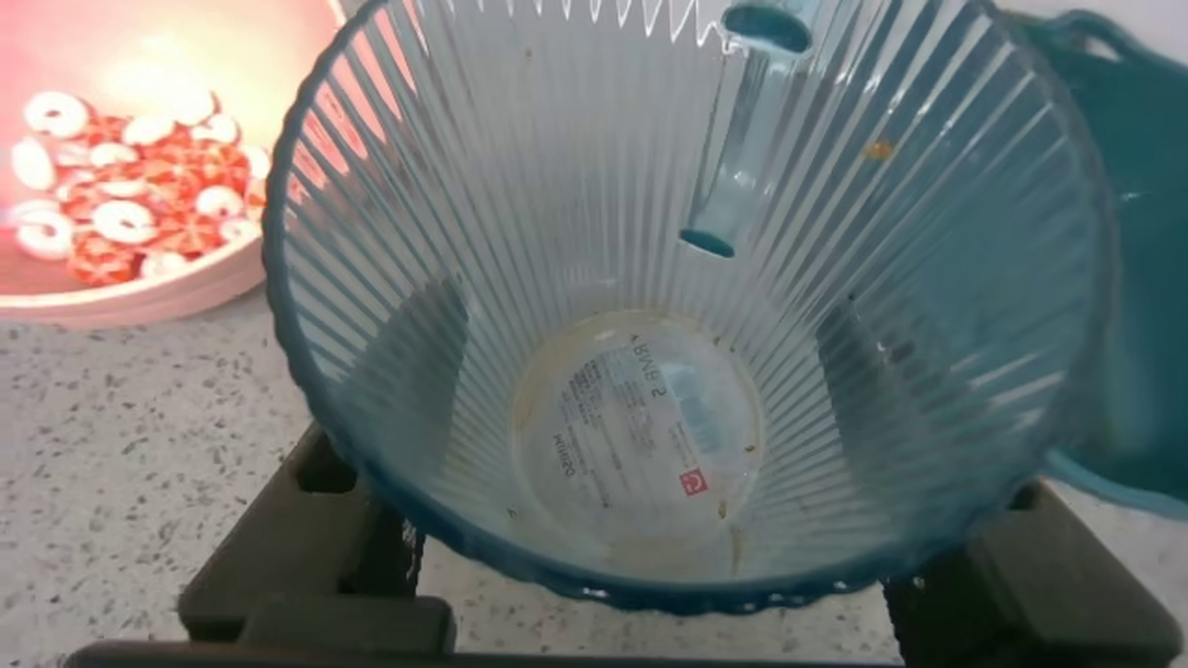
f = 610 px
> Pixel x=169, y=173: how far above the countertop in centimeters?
It's 1.8 centimeters up.
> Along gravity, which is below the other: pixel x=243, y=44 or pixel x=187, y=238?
Pixel x=187, y=238 is lower.
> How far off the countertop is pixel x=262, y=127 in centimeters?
It's 1.5 centimeters up.
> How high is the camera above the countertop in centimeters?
The camera is at 22.5 centimeters.
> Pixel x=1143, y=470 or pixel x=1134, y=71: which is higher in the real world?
Pixel x=1134, y=71 is higher.
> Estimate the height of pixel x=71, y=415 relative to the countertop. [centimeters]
It's 0.0 centimeters up.
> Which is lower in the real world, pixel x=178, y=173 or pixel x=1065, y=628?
It's pixel x=178, y=173.
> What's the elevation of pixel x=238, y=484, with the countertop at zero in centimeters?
Its height is 0.0 centimeters.
